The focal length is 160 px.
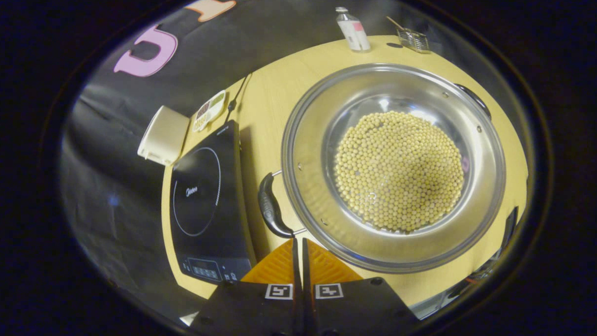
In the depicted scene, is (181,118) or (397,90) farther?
(181,118)

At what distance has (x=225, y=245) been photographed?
20.3 centimetres

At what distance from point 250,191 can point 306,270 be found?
8.78 inches

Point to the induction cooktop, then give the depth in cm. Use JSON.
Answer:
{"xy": [205, 195], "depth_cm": 25.5}

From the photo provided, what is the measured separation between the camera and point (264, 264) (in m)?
0.090

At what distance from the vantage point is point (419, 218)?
0.491 feet

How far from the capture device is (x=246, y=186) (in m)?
0.291

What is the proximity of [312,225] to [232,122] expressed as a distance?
0.888 ft

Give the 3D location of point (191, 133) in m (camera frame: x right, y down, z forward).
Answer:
(-0.419, -0.161, 0.502)

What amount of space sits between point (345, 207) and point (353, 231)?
4.0 cm

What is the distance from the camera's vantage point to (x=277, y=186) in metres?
0.262

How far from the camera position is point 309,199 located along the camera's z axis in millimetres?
183

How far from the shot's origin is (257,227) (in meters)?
0.250

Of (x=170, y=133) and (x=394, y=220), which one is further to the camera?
(x=170, y=133)

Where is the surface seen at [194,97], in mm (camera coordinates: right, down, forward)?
(-430, -342, 494)

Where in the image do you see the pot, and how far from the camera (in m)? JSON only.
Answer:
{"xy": [393, 167], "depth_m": 0.190}

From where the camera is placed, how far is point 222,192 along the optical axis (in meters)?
0.241

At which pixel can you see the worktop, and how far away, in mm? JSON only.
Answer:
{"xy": [271, 92], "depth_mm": 369}

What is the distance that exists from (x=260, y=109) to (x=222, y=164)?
0.618 ft
